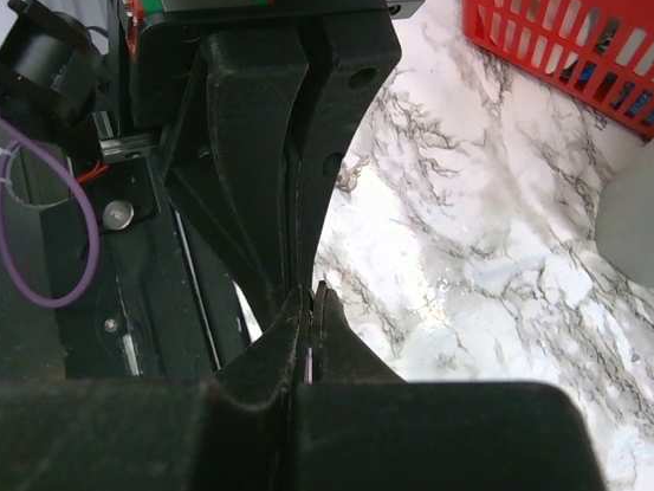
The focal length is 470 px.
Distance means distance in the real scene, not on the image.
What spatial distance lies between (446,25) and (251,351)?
1.487ft

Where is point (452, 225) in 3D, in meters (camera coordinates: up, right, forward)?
(0.017, 0.107, 0.394)

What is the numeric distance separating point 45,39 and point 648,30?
0.418 metres

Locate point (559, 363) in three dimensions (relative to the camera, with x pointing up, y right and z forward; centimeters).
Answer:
(-9.0, 17.8, 35.1)

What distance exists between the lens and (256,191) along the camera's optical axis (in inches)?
5.21

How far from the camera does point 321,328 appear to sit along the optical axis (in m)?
0.105

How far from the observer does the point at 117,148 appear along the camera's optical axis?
0.161 m

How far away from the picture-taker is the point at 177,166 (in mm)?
157

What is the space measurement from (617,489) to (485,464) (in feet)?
1.261

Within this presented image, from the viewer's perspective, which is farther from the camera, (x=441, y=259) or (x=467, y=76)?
(x=467, y=76)

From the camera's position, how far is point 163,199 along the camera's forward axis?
1.428ft

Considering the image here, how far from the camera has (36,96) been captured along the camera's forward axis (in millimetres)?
330

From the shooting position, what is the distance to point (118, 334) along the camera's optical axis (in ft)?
1.319

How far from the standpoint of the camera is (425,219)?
0.398 m

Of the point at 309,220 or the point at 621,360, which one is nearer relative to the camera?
the point at 309,220

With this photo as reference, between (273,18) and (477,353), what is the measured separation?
0.321m

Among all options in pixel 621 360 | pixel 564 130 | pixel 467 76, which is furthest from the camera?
pixel 467 76

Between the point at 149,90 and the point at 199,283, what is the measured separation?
1.034 feet

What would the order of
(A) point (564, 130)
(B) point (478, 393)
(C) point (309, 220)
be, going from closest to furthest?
(B) point (478, 393) → (C) point (309, 220) → (A) point (564, 130)

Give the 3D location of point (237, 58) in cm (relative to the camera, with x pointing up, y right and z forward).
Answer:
(3.9, -1.9, 9.5)

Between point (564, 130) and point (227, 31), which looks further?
point (564, 130)

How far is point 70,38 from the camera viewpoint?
34.4 centimetres

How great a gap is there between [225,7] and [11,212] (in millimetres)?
458
